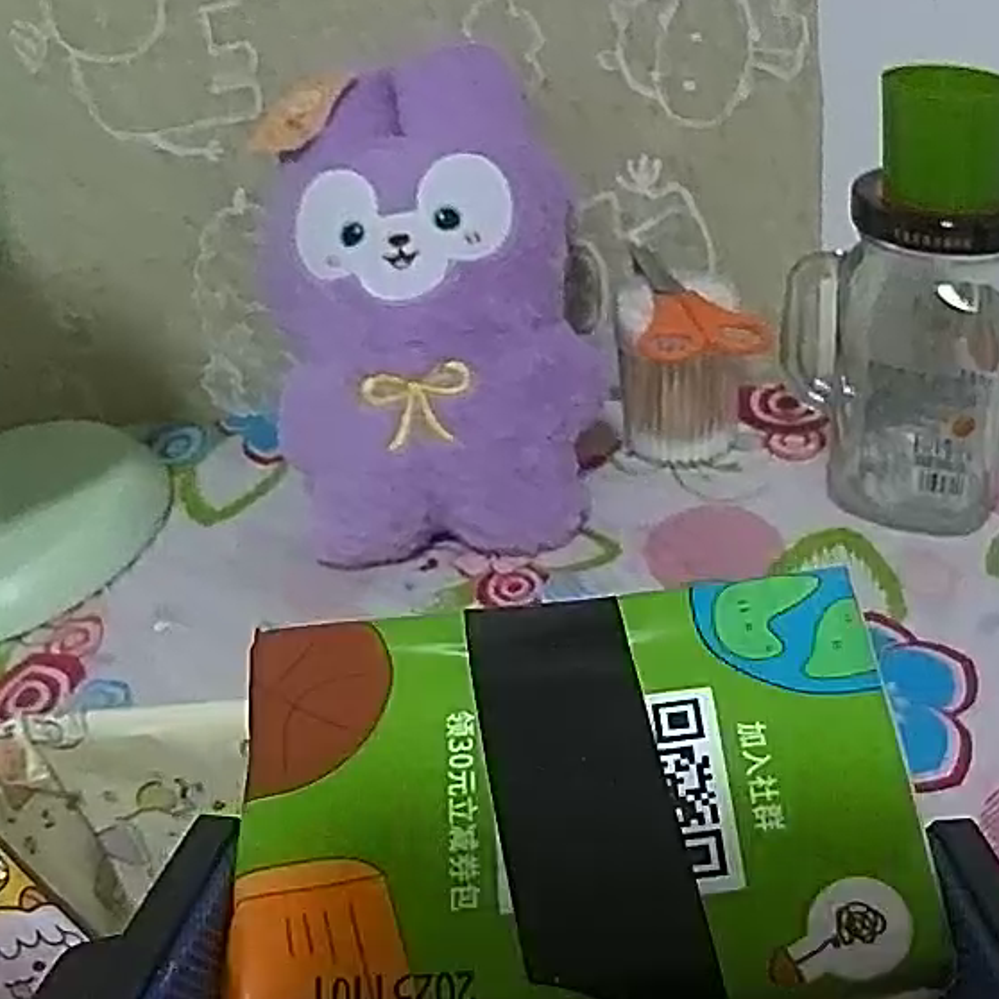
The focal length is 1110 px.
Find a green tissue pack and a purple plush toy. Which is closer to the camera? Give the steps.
Green tissue pack: pixel (579, 813), depth ~ 10.7 cm
Purple plush toy: pixel (435, 330), depth ~ 42.7 cm
Comparison: 10.7 < 42.7
Closer: green tissue pack
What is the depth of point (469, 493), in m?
0.44
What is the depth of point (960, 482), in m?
0.43
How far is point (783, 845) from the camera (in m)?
0.10
